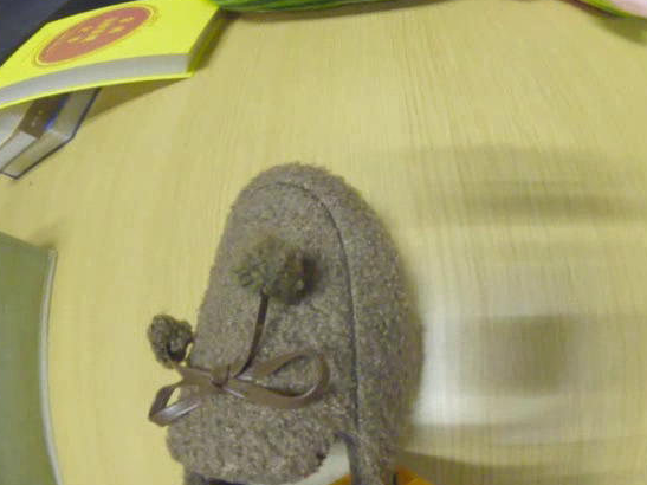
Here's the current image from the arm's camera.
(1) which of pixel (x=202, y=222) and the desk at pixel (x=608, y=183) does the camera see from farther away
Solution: Pixel (x=202, y=222)
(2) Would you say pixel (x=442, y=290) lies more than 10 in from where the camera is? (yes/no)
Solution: No
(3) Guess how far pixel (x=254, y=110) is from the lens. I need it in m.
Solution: 0.269 m
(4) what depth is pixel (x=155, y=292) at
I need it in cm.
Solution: 22.7 cm
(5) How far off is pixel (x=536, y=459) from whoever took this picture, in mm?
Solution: 115 mm
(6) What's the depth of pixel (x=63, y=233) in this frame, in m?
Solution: 0.311 m
